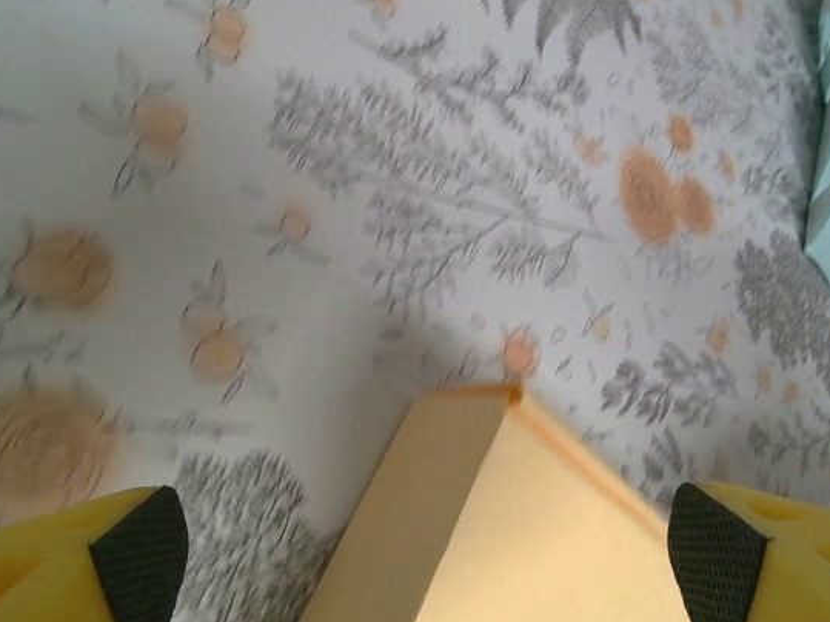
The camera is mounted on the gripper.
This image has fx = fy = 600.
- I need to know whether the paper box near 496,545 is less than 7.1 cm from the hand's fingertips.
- Yes.
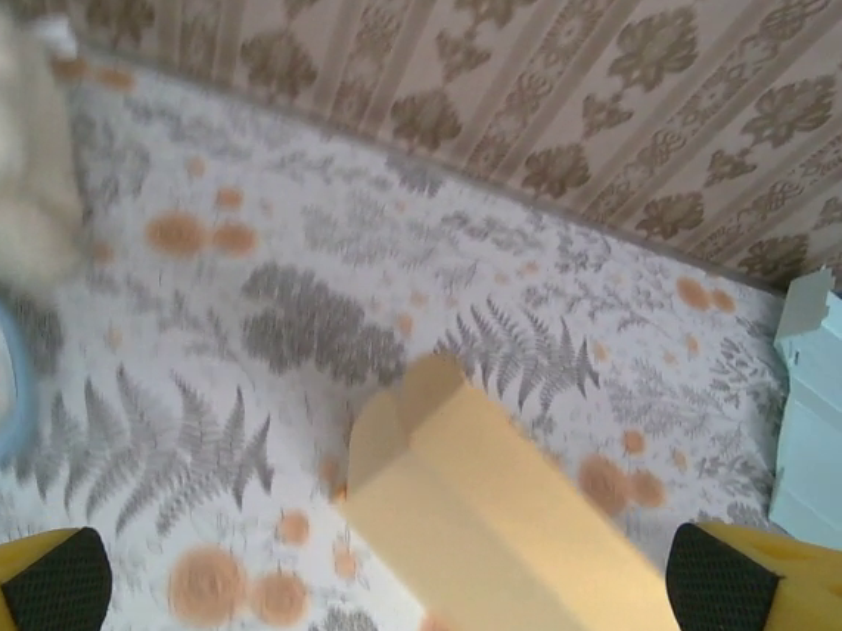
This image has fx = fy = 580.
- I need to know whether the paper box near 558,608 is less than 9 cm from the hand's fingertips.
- No.
